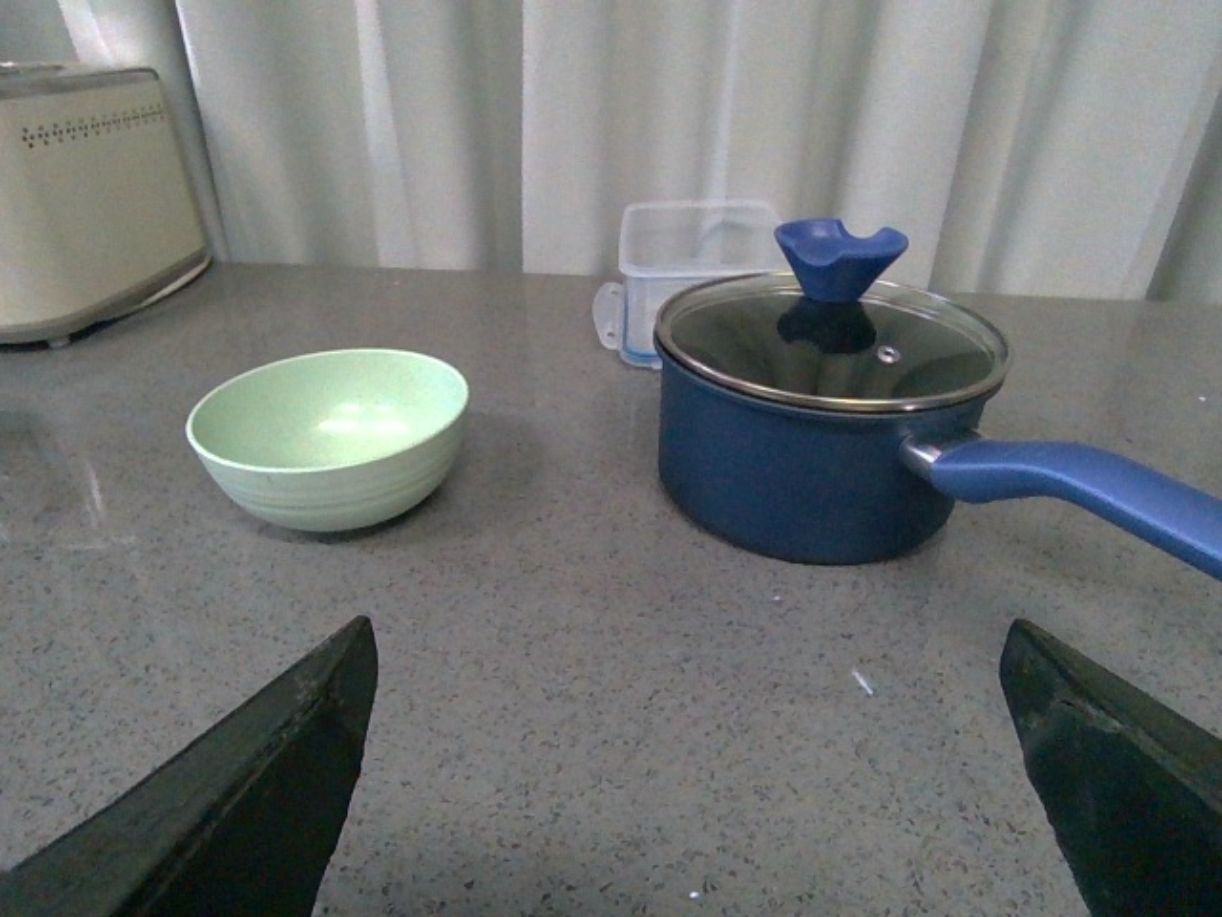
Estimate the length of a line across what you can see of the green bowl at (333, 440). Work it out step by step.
Real span ≈ 12.4 cm
Edge pixels: (189, 440), (461, 440)
Span in pixels = 461 − 189 = 272 px
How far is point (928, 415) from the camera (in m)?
0.309
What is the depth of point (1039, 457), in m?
0.267
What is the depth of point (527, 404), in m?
0.506
